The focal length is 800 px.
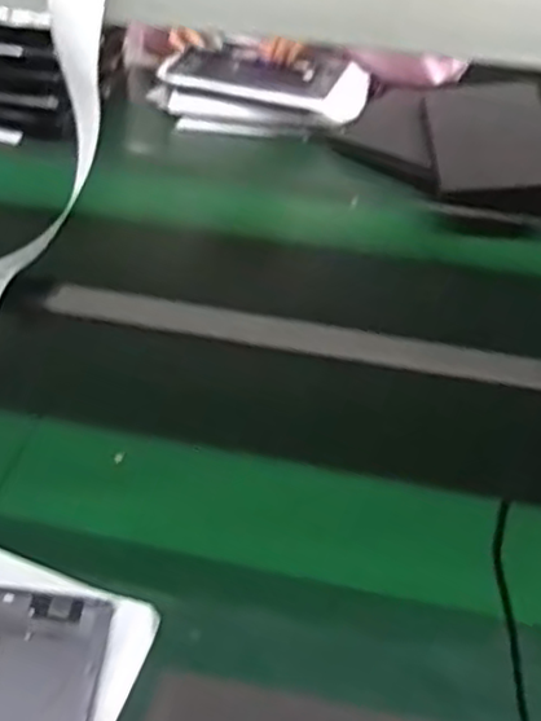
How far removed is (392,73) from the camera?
1372 millimetres

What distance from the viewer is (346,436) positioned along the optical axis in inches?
42.49

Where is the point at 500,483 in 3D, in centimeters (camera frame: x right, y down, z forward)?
(28.3, 15.4, 100.9)

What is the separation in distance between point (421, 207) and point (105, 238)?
0.420 meters

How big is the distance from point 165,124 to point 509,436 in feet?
2.328

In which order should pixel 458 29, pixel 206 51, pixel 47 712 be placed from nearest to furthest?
pixel 458 29 < pixel 47 712 < pixel 206 51

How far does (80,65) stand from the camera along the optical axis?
40.7cm

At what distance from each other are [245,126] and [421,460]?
1.895ft

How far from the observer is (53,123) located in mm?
1222

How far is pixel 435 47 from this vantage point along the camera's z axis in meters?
0.373

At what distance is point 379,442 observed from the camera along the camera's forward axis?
42.05 inches

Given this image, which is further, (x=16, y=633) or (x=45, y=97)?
(x=45, y=97)

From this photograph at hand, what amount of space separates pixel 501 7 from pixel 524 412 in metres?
0.693

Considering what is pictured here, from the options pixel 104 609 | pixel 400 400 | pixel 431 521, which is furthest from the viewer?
pixel 400 400

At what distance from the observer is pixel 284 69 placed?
132.1cm

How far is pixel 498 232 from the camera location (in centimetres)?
108.3

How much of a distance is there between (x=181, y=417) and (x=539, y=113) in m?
0.596

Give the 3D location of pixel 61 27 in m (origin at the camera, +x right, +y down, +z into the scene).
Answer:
(-0.101, -0.158, 0.399)

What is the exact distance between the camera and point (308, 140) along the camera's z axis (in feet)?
4.149

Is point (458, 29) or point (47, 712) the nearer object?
point (458, 29)

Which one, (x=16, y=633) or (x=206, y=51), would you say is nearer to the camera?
(x=16, y=633)

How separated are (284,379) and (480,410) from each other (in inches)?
9.93

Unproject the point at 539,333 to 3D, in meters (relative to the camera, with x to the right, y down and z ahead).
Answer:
(0.335, -0.030, 1.052)
